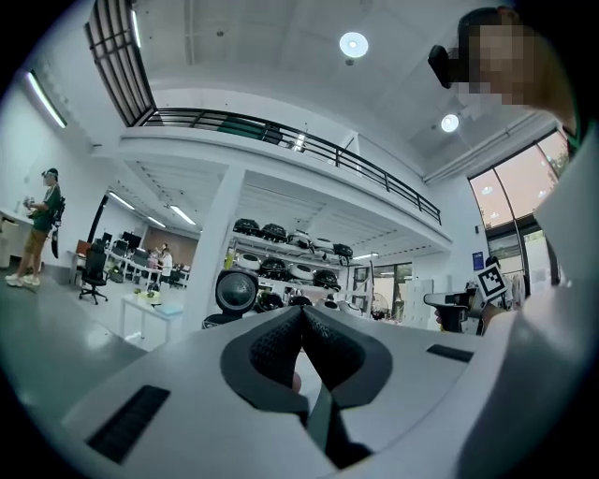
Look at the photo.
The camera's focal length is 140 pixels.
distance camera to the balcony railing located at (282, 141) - 2.21 meters
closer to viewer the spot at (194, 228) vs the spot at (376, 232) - The spot at (376, 232)
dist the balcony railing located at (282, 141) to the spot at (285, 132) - 0.27 meters
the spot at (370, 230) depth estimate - 3.39 meters
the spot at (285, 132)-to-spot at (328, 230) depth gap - 1.54 meters
